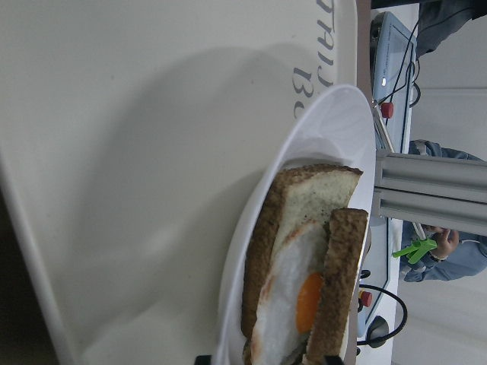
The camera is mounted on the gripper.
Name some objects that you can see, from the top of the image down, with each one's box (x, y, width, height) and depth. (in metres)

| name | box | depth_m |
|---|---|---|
| red emergency stop button | [380, 102, 13, 17] | 0.623 |
| toast bread slice | [303, 208, 65, 157] | 0.195 |

